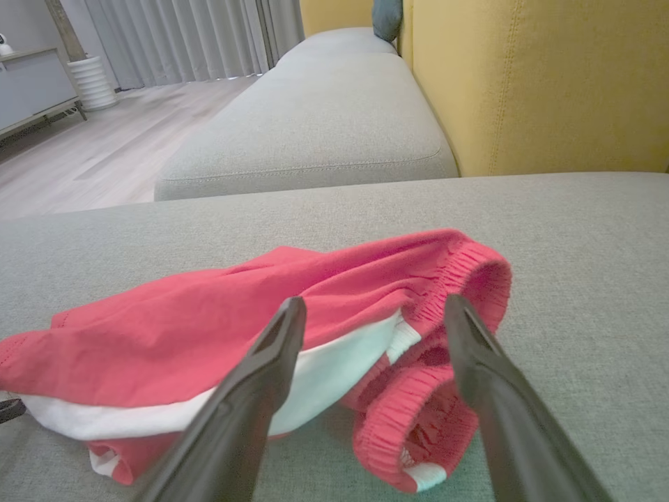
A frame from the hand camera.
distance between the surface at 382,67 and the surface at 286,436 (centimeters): 119
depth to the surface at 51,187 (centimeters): 171
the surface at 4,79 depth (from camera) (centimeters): 223
